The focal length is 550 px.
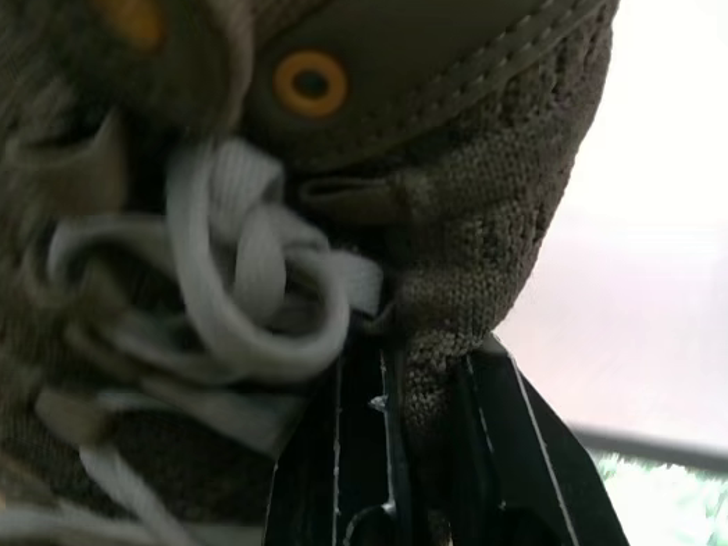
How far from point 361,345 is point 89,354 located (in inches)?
1.55

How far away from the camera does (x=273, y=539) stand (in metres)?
0.060

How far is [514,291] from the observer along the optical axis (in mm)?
78

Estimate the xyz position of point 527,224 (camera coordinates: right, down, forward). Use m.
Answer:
(0.022, -0.007, 0.074)

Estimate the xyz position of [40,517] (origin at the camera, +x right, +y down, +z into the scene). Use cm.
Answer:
(-5.6, 4.2, 9.2)

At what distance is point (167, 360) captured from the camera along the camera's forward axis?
74mm

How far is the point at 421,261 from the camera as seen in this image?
76 mm

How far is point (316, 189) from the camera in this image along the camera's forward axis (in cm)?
7.2

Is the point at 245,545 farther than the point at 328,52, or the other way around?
the point at 245,545

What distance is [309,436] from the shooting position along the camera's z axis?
6.8cm

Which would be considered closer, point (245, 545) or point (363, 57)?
point (363, 57)

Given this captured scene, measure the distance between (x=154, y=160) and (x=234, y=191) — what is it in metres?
0.010

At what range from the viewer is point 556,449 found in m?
0.067

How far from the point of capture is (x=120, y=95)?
0.061 m

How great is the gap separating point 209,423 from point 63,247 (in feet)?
0.107

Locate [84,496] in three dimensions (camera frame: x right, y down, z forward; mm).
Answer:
(-47, 38, 90)

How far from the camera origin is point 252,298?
0.224 ft

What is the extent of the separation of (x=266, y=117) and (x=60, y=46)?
2.4cm

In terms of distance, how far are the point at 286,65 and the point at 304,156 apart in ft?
0.038
